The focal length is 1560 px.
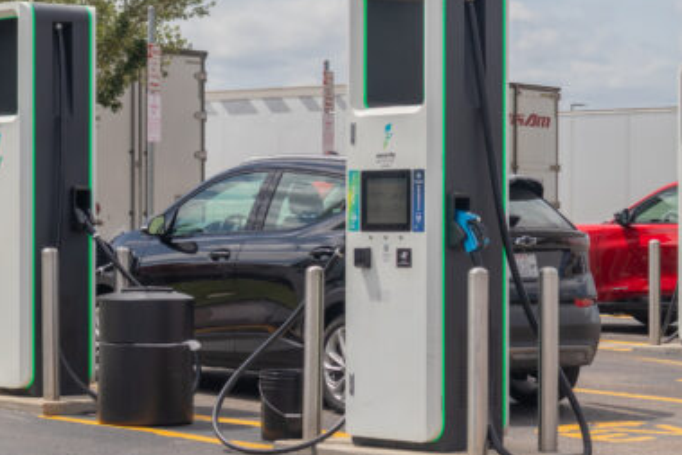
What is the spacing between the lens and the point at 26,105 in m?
10.3

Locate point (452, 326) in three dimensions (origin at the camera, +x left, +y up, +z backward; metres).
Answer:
(-0.56, -0.50, -7.86)

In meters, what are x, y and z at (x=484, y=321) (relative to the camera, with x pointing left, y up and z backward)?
(-0.70, -0.46, -7.61)

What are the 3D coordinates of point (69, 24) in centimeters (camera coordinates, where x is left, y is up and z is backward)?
(181, 136, -1041)

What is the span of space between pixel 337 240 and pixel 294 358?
34.3 inches

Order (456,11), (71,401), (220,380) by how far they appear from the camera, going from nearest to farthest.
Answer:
(456,11) → (71,401) → (220,380)

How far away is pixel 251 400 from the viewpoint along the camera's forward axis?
1110 cm

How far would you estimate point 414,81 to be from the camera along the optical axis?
26.4 feet

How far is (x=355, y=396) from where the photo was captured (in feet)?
26.9

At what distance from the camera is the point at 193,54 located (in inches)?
839

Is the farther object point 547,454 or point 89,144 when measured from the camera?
point 89,144

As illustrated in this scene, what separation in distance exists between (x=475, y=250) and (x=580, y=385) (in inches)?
178

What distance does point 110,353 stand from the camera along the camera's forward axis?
961 cm

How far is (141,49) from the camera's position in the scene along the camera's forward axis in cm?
2339

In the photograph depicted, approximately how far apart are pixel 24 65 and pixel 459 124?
363cm

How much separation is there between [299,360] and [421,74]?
9.60 ft

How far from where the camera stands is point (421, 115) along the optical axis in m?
7.80

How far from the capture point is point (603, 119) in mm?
28503

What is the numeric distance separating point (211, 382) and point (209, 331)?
49.6 inches

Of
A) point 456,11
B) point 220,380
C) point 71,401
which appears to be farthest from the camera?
point 220,380

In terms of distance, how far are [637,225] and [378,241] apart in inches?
360

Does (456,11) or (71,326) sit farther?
(71,326)

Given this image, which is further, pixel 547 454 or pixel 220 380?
pixel 220 380
